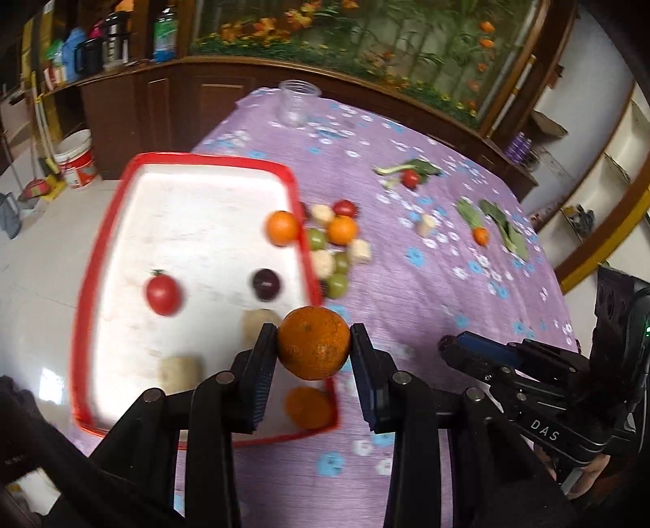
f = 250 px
1. What's the depth of the pale chunk at column 425, row 223 in this frame? Tell me briefly.
Looking through the camera, the pale chunk at column 425, row 223 is about 32.7 centimeters away.
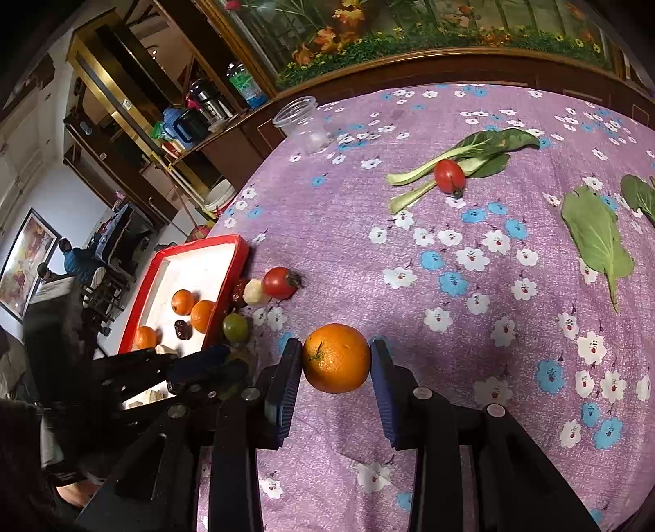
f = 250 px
2. What's the depth of the small tomato at column 449, row 175 in this frame? Tell me briefly.
Looking through the camera, the small tomato at column 449, row 175 is about 19.9 centimeters away.
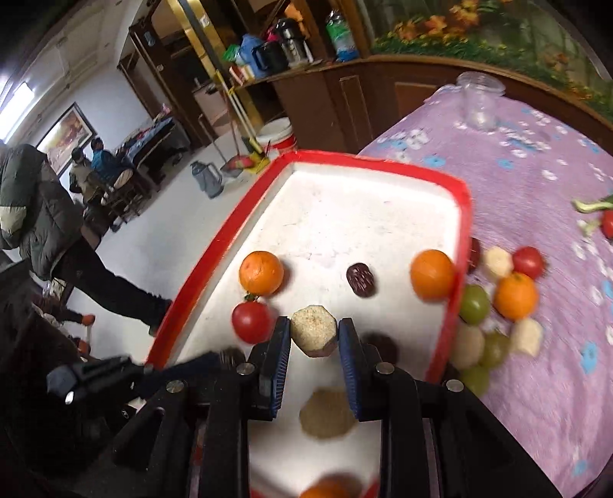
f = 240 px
3. What's the depth of the tan chunk at column 313, row 333 in this frame? Tell me briefly.
Looking through the camera, the tan chunk at column 313, row 333 is about 11.6 centimeters away.
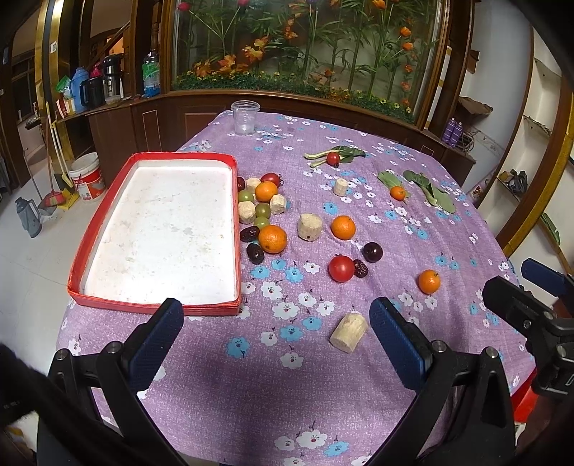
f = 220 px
4. What's the depth of the red tomato at column 341, row 268 in this frame? Tell me briefly.
Looking through the camera, the red tomato at column 341, row 268 is about 25.2 centimeters away.
